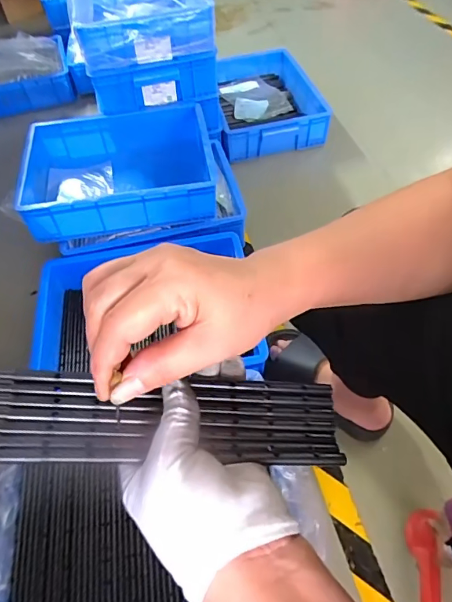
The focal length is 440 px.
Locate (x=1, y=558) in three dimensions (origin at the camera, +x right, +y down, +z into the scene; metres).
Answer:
(-0.295, 0.334, 0.610)

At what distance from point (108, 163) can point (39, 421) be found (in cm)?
91.4

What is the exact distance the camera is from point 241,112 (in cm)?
129.3

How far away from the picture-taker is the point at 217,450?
283 millimetres

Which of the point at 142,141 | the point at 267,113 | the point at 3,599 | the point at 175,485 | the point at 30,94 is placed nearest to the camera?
the point at 175,485

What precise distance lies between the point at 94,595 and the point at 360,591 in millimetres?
365

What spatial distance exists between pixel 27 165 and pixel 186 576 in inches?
38.04

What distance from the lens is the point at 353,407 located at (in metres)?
0.718

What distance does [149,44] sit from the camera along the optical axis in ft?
3.058

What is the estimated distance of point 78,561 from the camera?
625mm

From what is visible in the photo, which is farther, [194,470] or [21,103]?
[21,103]

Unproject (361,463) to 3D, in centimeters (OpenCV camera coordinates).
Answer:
(22.2, 26.4, 76.3)

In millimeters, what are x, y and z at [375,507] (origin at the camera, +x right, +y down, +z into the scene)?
(233, 318, 729)

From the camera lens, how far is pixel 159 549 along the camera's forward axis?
0.233 metres

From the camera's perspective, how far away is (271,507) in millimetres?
241

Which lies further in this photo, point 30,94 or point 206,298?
point 30,94

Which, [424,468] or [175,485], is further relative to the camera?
[424,468]

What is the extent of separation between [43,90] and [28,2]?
903 mm

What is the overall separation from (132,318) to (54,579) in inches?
21.74

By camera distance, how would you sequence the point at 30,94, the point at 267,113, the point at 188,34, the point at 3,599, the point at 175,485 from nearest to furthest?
1. the point at 175,485
2. the point at 3,599
3. the point at 188,34
4. the point at 267,113
5. the point at 30,94

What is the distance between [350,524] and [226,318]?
60.7 cm

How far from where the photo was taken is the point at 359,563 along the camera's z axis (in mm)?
689

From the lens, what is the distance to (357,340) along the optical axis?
0.489 m
